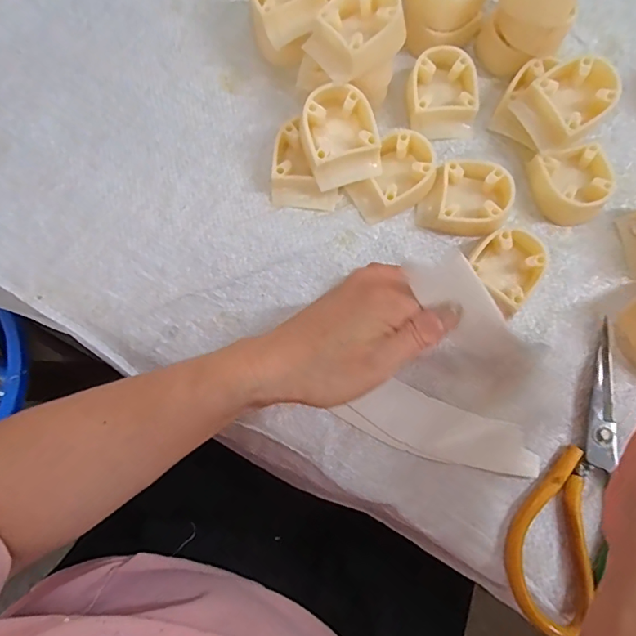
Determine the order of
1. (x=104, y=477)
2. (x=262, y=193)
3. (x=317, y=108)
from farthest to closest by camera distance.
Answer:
(x=262, y=193) > (x=317, y=108) > (x=104, y=477)

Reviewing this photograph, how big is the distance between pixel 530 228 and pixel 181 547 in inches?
13.71

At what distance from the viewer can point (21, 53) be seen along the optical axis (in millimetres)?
362

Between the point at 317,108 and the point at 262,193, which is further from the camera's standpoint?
the point at 262,193

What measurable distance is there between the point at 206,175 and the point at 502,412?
0.26 m

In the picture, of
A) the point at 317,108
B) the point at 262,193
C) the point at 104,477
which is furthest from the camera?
the point at 262,193

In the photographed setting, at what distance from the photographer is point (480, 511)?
30.7cm

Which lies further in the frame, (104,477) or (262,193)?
(262,193)

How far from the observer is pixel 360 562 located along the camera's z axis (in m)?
0.40

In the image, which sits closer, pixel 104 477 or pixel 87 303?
pixel 104 477

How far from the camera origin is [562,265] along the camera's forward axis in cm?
33.9

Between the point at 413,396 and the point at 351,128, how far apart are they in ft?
0.60

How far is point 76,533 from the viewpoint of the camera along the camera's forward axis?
280mm

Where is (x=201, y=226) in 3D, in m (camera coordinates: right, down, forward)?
(-0.081, -0.063, 0.342)

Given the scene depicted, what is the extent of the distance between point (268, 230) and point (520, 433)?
0.21 meters

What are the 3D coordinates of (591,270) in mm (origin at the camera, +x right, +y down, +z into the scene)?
(189, -33, 340)

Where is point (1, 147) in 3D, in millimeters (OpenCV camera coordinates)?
(-223, -120, 346)

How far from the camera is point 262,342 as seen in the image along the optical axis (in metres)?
0.26

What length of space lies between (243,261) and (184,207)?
58 millimetres

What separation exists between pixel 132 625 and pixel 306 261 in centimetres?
22.9

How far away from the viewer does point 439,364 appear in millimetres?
323

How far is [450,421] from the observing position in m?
0.31

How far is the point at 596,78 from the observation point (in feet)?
1.06
